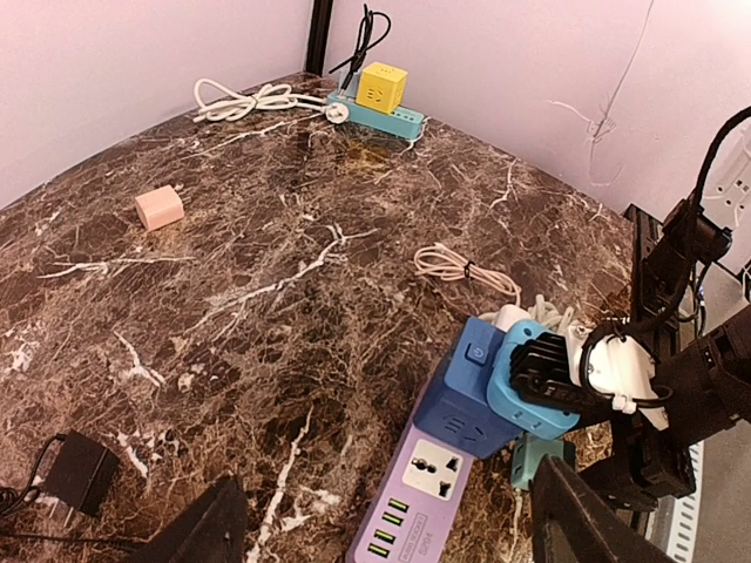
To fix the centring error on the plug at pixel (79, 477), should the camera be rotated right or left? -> Left.
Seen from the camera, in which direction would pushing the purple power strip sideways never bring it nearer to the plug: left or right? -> Right.
